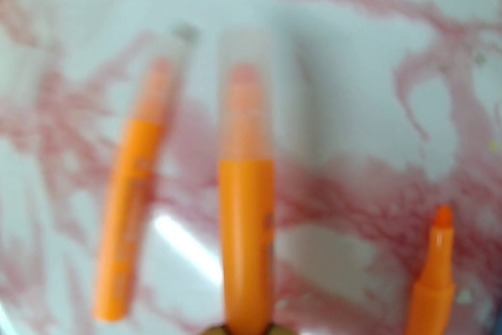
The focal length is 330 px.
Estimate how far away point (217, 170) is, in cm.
12.2
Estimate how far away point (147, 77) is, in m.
0.130
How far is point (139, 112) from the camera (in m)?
0.122
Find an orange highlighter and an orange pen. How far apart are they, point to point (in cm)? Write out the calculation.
Orange highlighter: at (434, 288), depth ≈ 8.8 cm
Orange pen: at (252, 198), depth ≈ 8.1 cm
Offset across the image ≈ 6.5 cm
Depth offset = 8.8 - 8.1 = 0.7 cm
Distance = sqrt(offset across the image^2 + depth offset^2) = sqrt(6.5^2 + 0.7^2) = 6.5 cm
